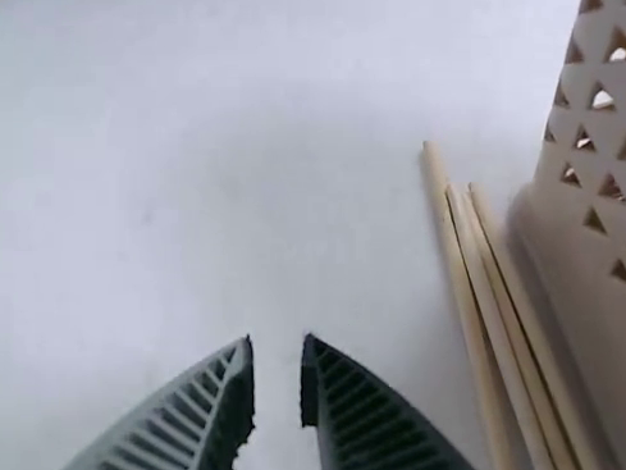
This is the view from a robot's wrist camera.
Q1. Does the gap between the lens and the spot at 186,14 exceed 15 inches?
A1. no

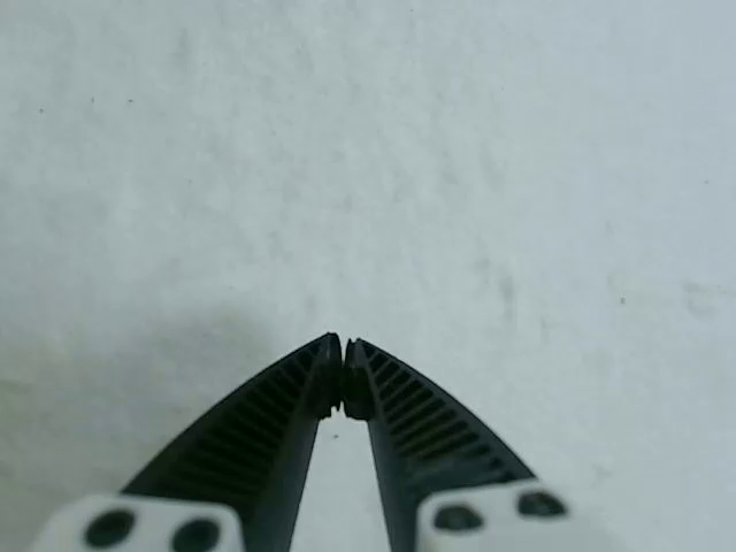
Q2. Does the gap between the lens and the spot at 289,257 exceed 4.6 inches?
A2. yes

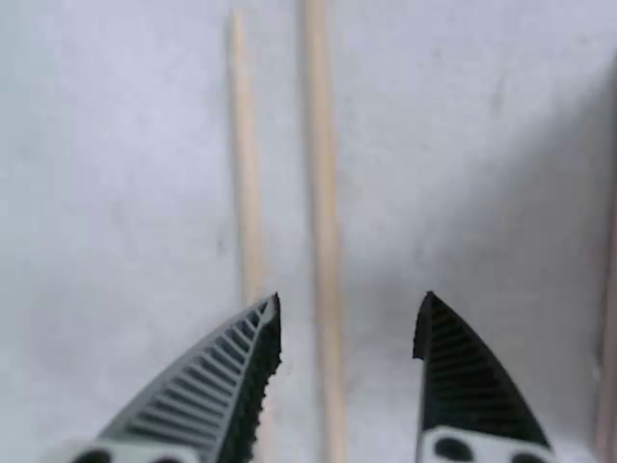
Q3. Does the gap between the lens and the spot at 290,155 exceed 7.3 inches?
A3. no

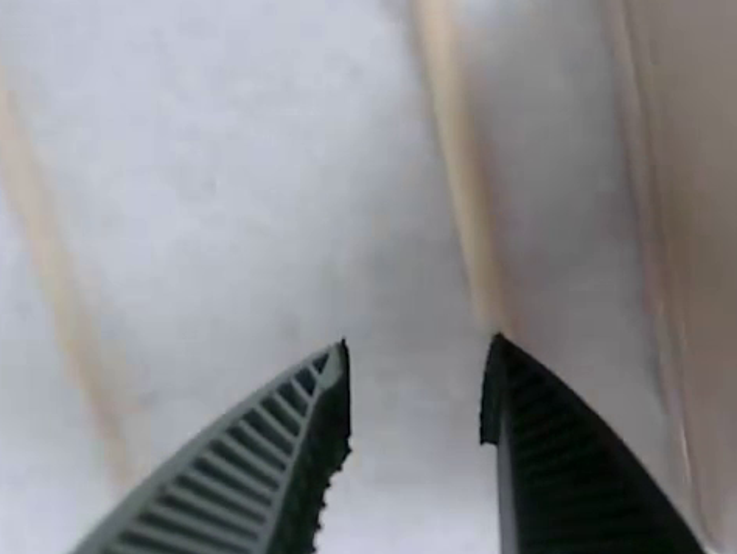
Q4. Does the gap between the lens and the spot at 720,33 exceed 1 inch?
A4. yes

